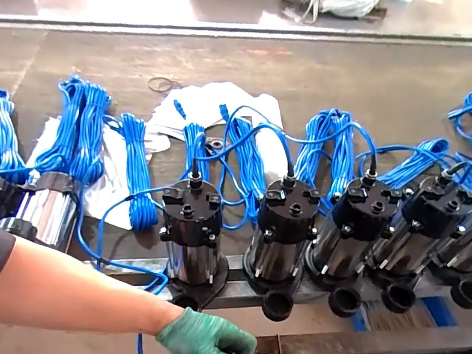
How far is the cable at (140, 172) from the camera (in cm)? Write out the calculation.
Edges: (129, 114), (145, 230)
Physical size ~ 28.6 cm
Apparent size = sqrt((145 - 129)**2 + (230 - 114)**2) = 117 px
Focal length ~ 330 px
Distance = focal length * physical size / apparent size = 330 * 28.6 / 117 = 80.7 cm
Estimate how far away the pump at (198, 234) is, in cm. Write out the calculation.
Edges: (193, 159), (209, 302)
Physical size ~ 24.7 cm
Apparent size = sqrt((209 - 193)**2 + (302 - 159)**2) = 144 px
Distance = focal length * physical size / apparent size = 330 * 24.7 / 144 = 56.6 cm
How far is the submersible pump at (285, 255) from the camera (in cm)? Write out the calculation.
Edges: (308, 185), (265, 316)
Physical size ~ 24.4 cm
Apparent size = sqrt((308 - 265)**2 + (316 - 185)**2) = 138 px
Distance = focal length * physical size / apparent size = 330 * 24.4 / 138 = 58.3 cm
